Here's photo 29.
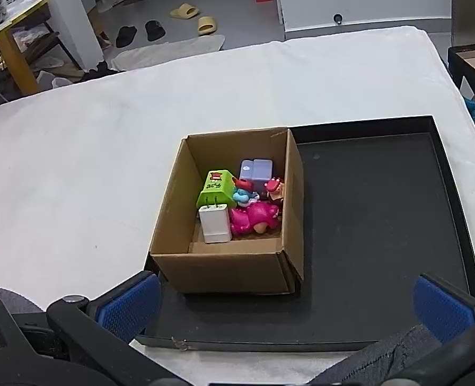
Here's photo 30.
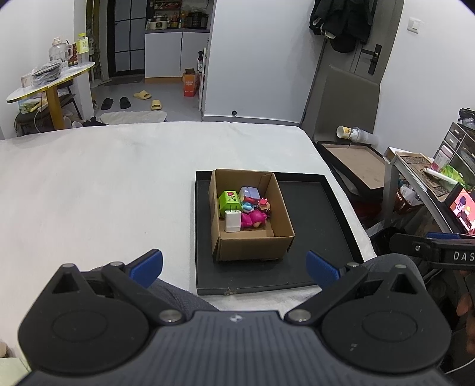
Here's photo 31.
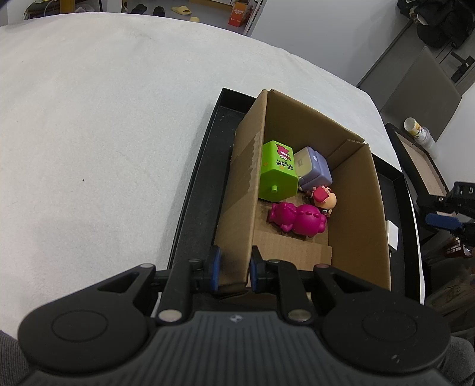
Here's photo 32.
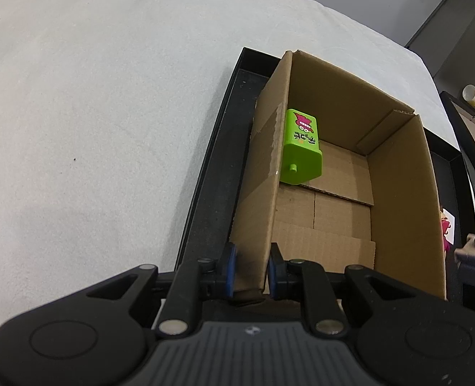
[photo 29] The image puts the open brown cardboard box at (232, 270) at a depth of 39.5 centimeters.
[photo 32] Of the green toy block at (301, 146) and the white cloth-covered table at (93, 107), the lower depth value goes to the green toy block.
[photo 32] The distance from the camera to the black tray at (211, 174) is 23.2 centimeters.
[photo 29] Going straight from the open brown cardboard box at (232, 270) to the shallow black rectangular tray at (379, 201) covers 21.7 centimeters.
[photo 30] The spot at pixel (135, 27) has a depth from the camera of 208.0 centimeters.
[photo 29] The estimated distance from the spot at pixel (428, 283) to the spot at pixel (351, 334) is 30.4 centimeters.
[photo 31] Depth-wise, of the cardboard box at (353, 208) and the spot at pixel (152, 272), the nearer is the spot at pixel (152, 272).
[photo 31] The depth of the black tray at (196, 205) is 22.3 centimeters.
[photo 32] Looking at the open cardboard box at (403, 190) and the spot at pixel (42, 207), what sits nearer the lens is the spot at pixel (42, 207).
